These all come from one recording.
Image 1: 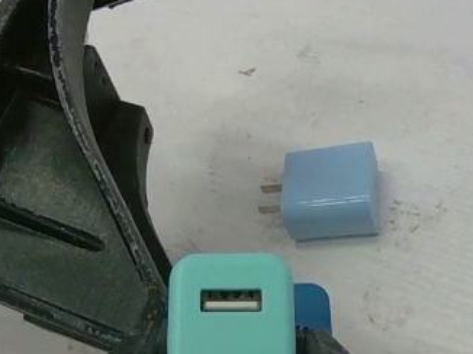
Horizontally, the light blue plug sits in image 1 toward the right.
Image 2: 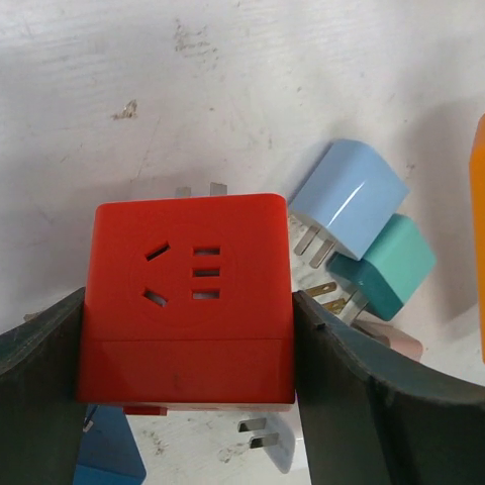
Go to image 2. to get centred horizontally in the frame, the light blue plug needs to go left.
